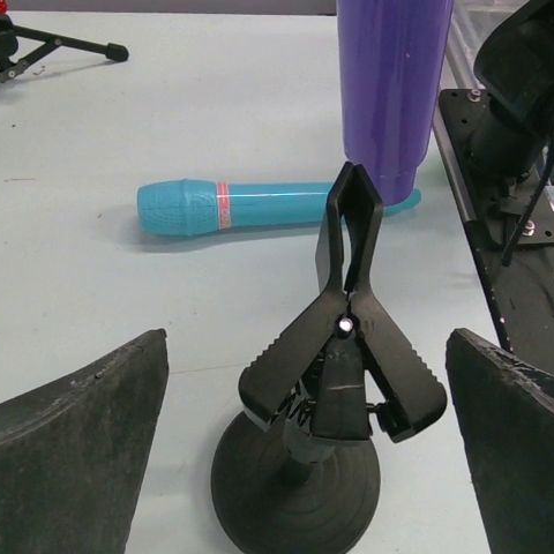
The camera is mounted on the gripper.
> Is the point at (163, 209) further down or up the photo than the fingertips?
The point at (163, 209) is further up in the photo.
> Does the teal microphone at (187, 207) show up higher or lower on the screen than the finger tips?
In the image, the teal microphone at (187, 207) appears higher than the finger tips.
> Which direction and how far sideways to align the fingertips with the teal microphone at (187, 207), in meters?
Something like 0.094 m to the left.
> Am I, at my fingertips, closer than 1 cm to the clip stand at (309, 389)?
No
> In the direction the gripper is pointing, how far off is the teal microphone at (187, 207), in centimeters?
That'd be 20.7 cm.
